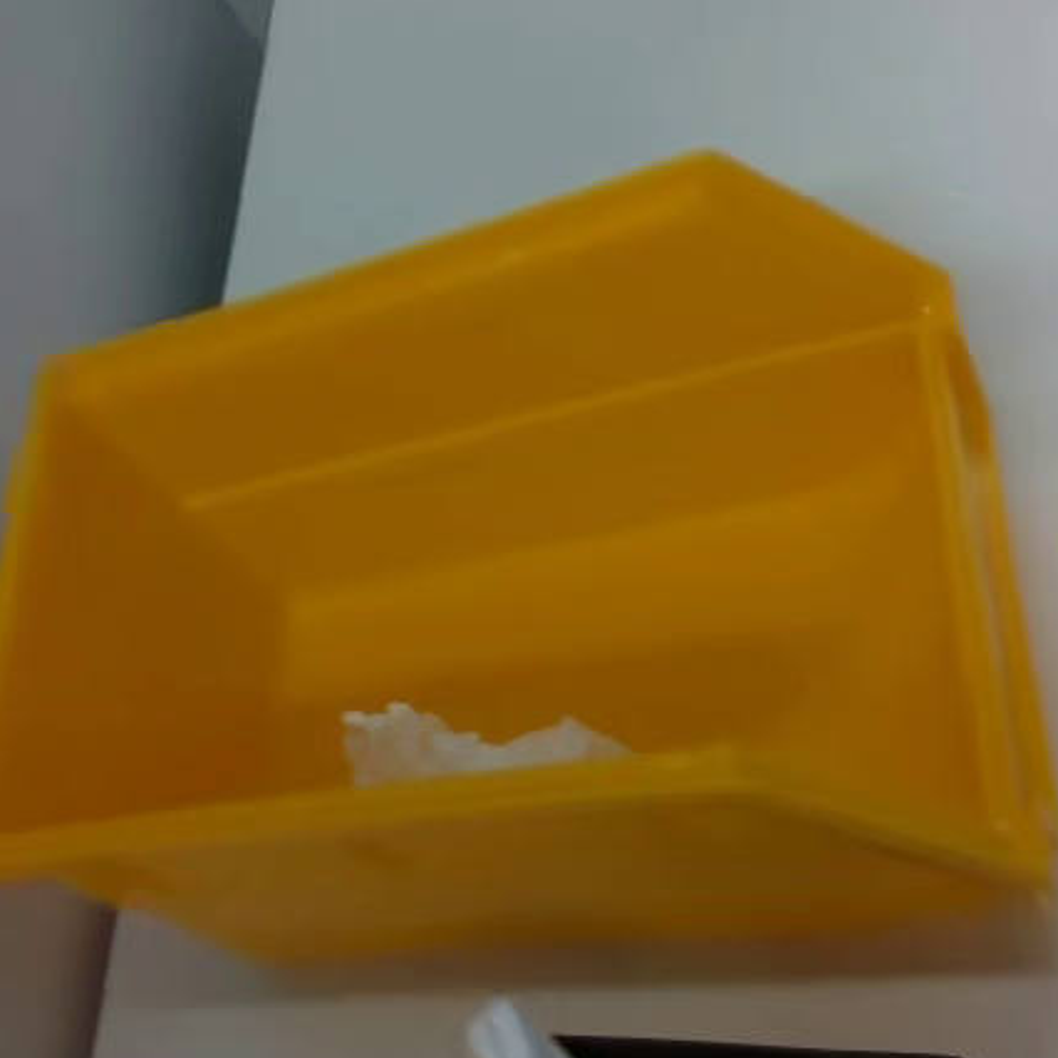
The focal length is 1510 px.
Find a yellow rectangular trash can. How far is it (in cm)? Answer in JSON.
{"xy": [628, 459], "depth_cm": 38.7}
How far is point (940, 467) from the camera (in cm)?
31.6
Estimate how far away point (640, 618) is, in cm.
40.3
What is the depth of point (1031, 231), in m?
0.403
